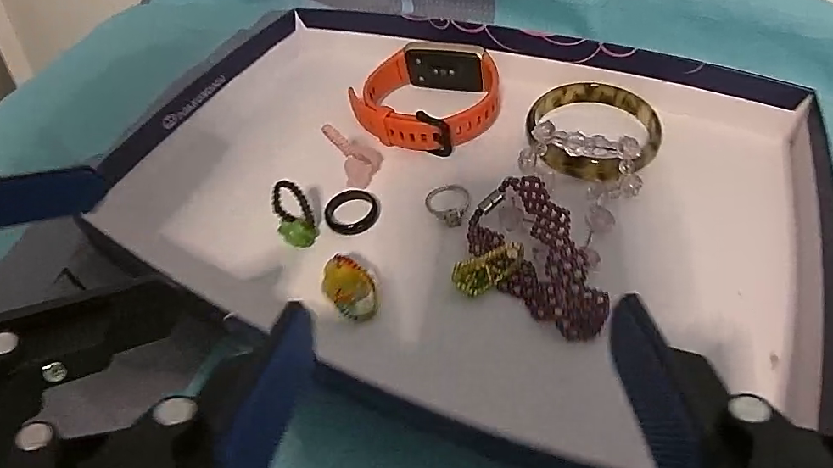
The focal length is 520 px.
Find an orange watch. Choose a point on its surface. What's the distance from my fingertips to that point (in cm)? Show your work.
Where the fingertips would meet: at (462, 320), depth ~ 12.9 cm
Orange watch: at (444, 66), depth ~ 25.6 cm
Forward = object depth - fingertip depth = 25.6 - 12.9 = 12.7 cm
Right of the fingertips ~ -0.8 cm
Down from the fingertips ~ -9.2 cm
Total distance = sqrt(forward**2 + right**2 + down**2) = sqrt(12.7**2 + (-0.8)**2 + (-9.2)**2) = 15.7 cm
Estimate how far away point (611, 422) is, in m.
0.137
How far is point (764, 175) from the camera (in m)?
0.202
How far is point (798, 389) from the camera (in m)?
0.129
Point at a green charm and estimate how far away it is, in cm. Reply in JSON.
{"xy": [293, 231], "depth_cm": 19.2}
